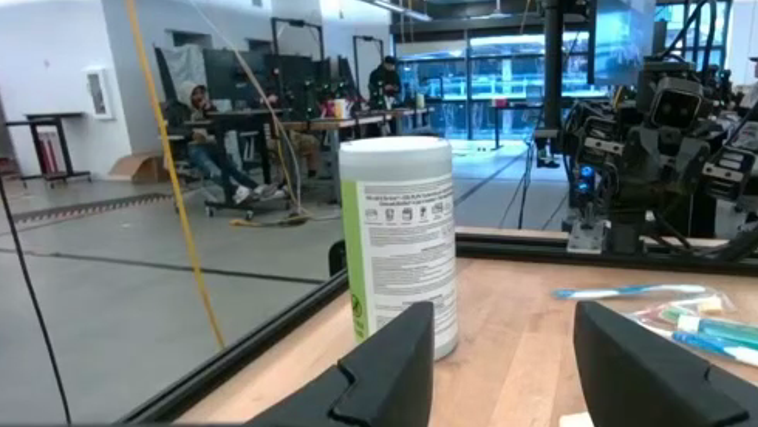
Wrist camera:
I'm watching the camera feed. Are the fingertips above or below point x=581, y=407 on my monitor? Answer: above
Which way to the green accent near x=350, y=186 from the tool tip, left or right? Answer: left
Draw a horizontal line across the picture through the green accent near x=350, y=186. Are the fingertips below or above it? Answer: below
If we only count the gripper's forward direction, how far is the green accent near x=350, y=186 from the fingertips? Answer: around 13.4 in
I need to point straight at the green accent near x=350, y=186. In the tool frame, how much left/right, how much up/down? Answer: 4.2 in left and 2.4 in down
